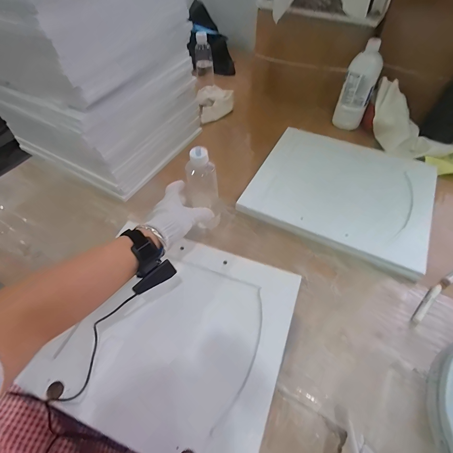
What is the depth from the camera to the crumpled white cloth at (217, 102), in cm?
88.2
